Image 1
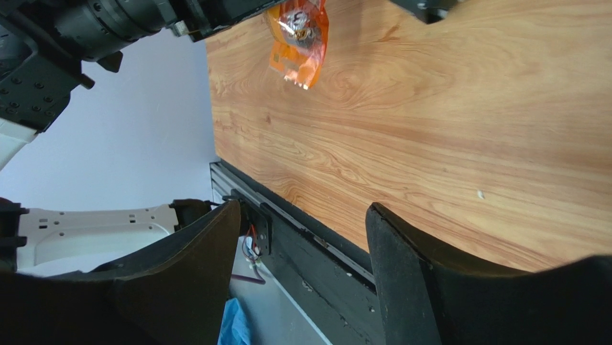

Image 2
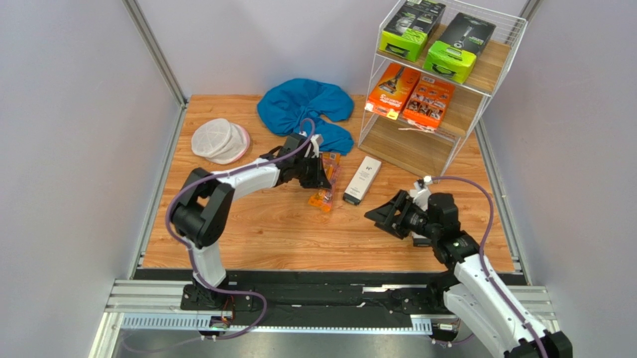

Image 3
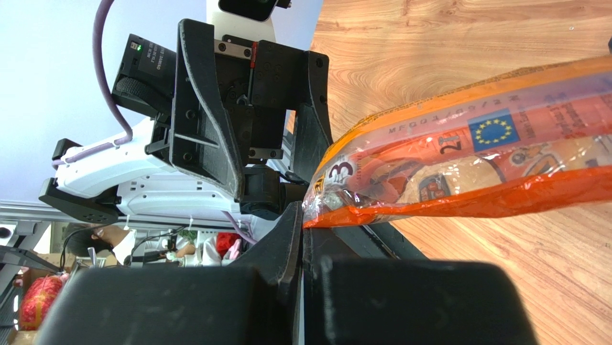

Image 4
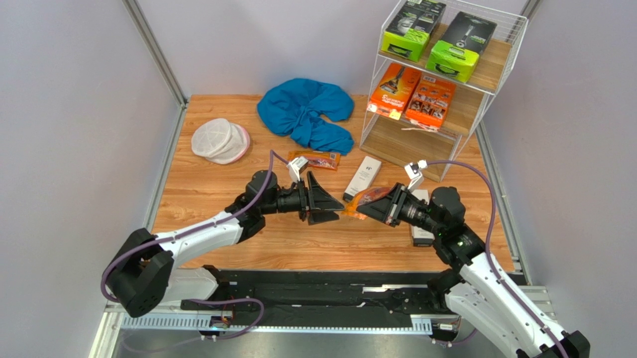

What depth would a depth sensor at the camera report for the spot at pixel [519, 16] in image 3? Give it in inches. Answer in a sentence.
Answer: By my estimate, the spot at pixel [519, 16] in image 3 is 11.6 inches from the camera.
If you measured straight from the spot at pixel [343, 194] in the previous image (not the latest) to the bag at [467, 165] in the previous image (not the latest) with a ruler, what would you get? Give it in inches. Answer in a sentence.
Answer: Measured point to point, the spot at pixel [343, 194] in the previous image (not the latest) and the bag at [467, 165] in the previous image (not the latest) are 1.6 inches apart.
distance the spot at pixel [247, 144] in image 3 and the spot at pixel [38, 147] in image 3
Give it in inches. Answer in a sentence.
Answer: A string stretched from the spot at pixel [247, 144] in image 3 to the spot at pixel [38, 147] in image 3 would measure 28.1 inches.
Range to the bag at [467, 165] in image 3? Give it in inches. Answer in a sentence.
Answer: The depth of the bag at [467, 165] in image 3 is 3.8 inches.
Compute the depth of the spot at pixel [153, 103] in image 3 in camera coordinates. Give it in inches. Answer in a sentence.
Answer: By my estimate, the spot at pixel [153, 103] in image 3 is 10.9 inches from the camera.
